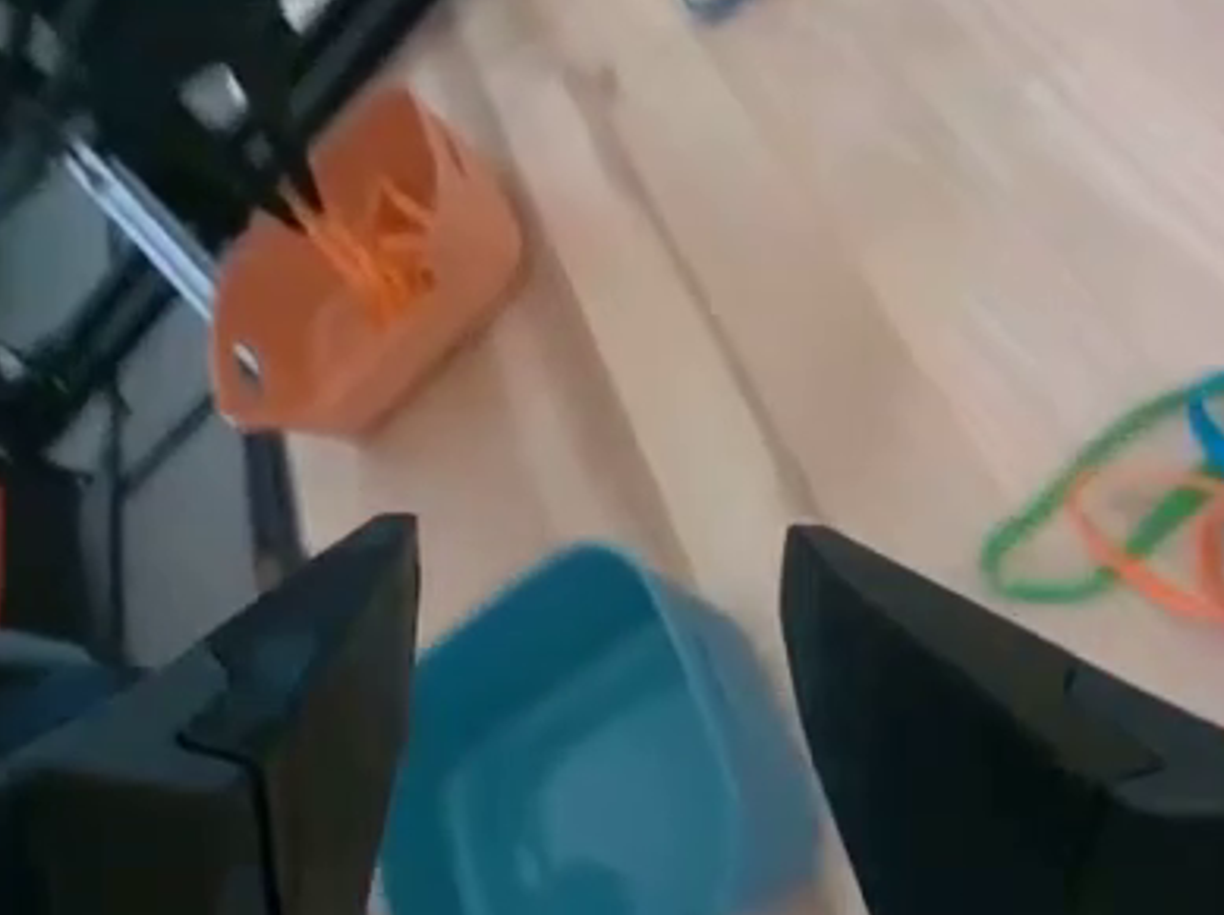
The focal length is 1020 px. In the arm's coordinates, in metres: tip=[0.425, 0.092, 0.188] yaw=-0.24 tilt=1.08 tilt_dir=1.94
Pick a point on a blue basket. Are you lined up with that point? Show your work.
Blue basket: at (605, 819)
Going straight down, the gripper lands at: (1175, 723)
Offset right in the image ≈ -0.163 m
Offset up in the image ≈ -0.015 m
Image right, in the arm's axes = (cos(yaw), sin(yaw)) = (cos(-0.24), sin(-0.24)) = (0.971, -0.238)
Image up, in the arm's axes = (-sin(yaw), cos(yaw)) = (0.238, 0.971)
Move = offset right · image right + offset up · image up = -0.163 · (0.971, -0.238) + (-0.015) · (0.238, 0.971) = (-0.162, 0.024) m
New position = tip + move = (0.425, 0.092) + (-0.162, 0.024) = (0.263, 0.116) m
Distance to move = √((-0.162)² + 0.024²) = 0.164 m
Lined up (within 0.02 m)? 0.164 ≥ 0.02, so no
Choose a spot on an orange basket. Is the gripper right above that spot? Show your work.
Orange basket: at (275, 347)
Going straight down, the gripper lands at: (1175, 723)
Offset right in the image ≈ -0.330 m
Offset up in the image ≈ 0.201 m
Image right, in the arm's axes = (cos(yaw), sin(yaw)) = (cos(-0.24), sin(-0.24)) = (0.971, -0.238)
Image up, in the arm's axes = (-sin(yaw), cos(yaw)) = (0.238, 0.971)
Move = offset right · image right + offset up · image up = -0.330 · (0.971, -0.238) + 0.201 · (0.238, 0.971) = (-0.273, 0.274) m
New position = tip + move = (0.425, 0.092) + (-0.273, 0.274) = (0.152, 0.366) m
Distance to move = √((-0.273)² + 0.274²) = 0.387 m
Lined up (within 0.02 m)? 0.387 ≥ 0.02, so no
